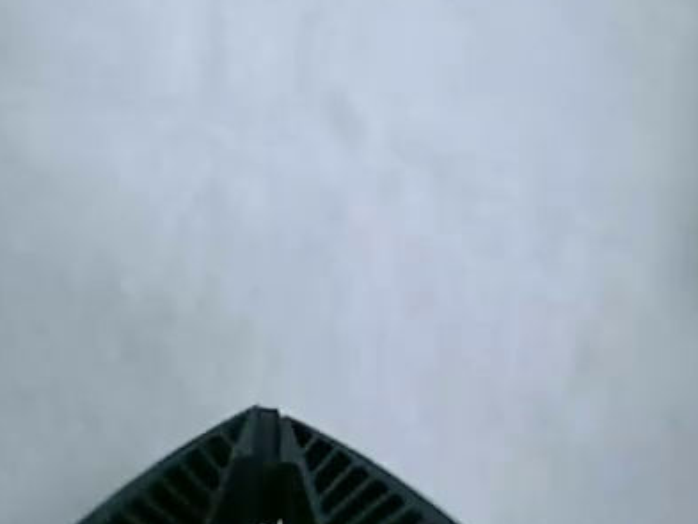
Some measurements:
Q: How far back from the lens is pixel (237, 91)? No need to be exact.
A: 176 mm.
Q: What's the camera's distance to pixel (402, 405)? No need to be exact.
A: 161 mm.
Q: What's the camera's distance to pixel (400, 155)? No need to be exact.
A: 174 mm.
Q: Report the depth value at pixel (277, 11). No need to be exact.
A: 181 mm.
